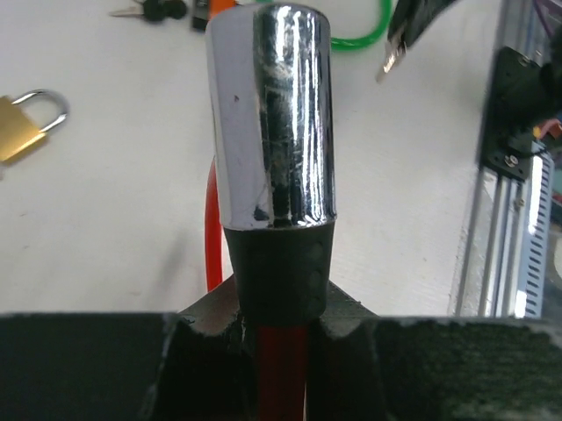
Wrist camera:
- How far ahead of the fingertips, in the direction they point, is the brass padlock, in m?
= 0.143
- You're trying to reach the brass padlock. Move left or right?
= left
